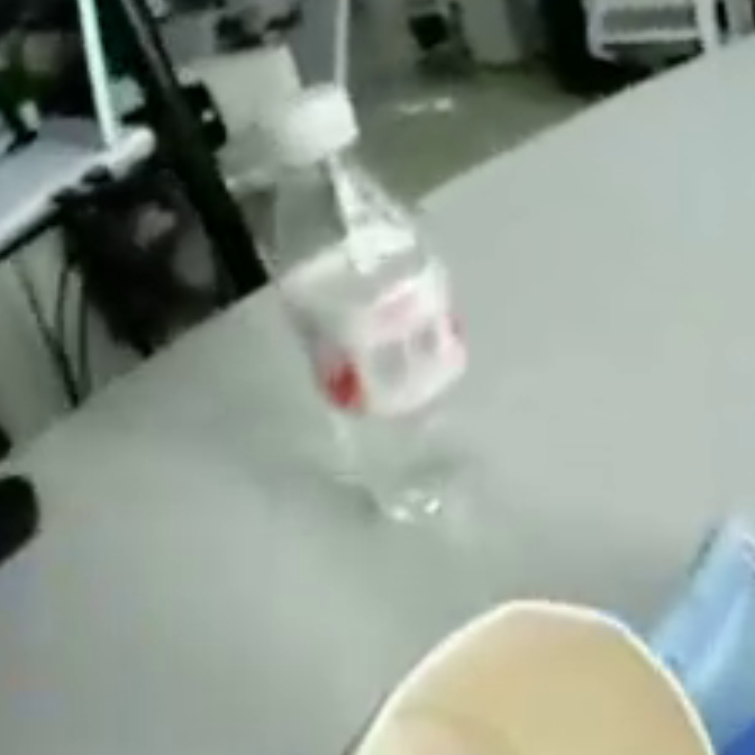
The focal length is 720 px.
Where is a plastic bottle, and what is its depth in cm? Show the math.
Pixel: (365, 291)
Edges: (298, 329), (447, 274)
Apparent size = sqrt((447 - 298)^2 + (329 - 274)^2) = 159 px
Actual size ≈ 5.4 cm
Depth = focal length * actual size / apparent size = 720 * 5.4 / 159 = 24.5 cm
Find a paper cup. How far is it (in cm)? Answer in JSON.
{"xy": [544, 712], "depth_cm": 12.0}
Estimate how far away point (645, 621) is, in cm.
22.2
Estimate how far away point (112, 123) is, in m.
0.398
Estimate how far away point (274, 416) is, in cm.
39.2
